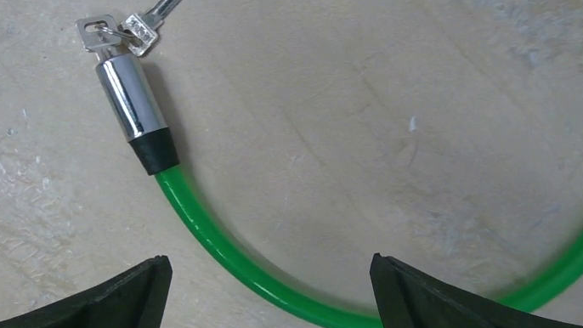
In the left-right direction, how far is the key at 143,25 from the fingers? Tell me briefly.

Maybe 6.5 centimeters to the left.

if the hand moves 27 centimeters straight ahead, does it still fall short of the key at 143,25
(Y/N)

N

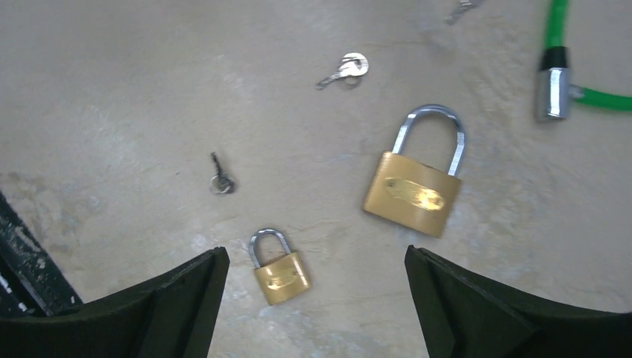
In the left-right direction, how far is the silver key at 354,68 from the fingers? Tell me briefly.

Maybe 3.1 centimeters to the right.

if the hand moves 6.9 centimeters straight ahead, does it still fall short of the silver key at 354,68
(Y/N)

Y

